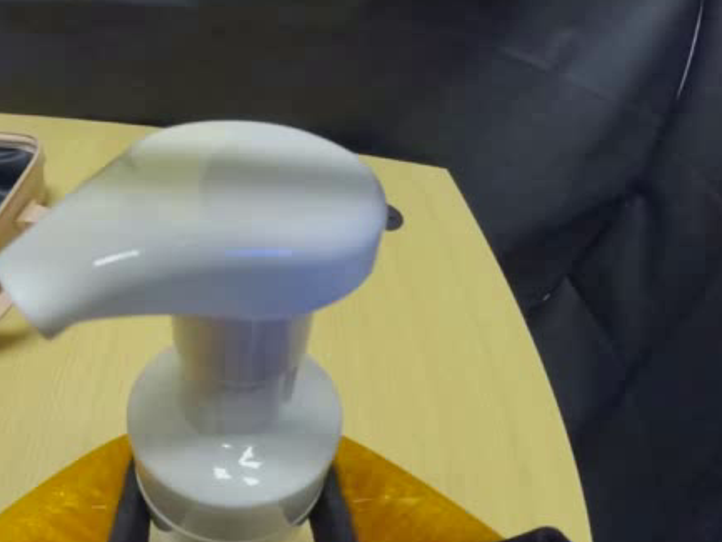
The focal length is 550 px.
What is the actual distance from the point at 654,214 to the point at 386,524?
889mm

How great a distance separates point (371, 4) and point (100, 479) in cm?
60.3

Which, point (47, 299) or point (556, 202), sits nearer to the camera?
point (47, 299)

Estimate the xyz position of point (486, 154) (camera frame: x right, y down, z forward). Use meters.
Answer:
(0.193, -0.189, 0.741)

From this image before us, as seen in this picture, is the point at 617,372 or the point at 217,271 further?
the point at 617,372

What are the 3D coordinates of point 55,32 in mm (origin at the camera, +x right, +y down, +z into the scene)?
(-371, -339, 499)

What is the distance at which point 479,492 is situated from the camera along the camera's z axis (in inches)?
14.36

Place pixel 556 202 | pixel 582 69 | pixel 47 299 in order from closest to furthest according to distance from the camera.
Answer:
1. pixel 47 299
2. pixel 582 69
3. pixel 556 202

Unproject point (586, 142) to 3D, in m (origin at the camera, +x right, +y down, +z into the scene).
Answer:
(0.373, -0.215, 0.757)

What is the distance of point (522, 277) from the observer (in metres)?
0.96

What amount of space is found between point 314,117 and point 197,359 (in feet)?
2.06

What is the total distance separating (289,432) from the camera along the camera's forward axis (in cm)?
10.2

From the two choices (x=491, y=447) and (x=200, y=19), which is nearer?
(x=491, y=447)

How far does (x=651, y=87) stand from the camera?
704 millimetres

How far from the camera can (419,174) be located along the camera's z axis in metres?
0.72

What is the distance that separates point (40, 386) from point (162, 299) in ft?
1.11

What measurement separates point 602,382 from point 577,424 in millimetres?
121

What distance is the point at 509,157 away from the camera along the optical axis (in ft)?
2.47

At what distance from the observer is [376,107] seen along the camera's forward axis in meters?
0.66

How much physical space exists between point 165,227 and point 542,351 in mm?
1091

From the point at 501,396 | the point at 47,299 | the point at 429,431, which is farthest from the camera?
the point at 501,396

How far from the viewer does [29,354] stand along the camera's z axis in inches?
13.00

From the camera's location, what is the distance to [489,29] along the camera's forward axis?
0.59 metres
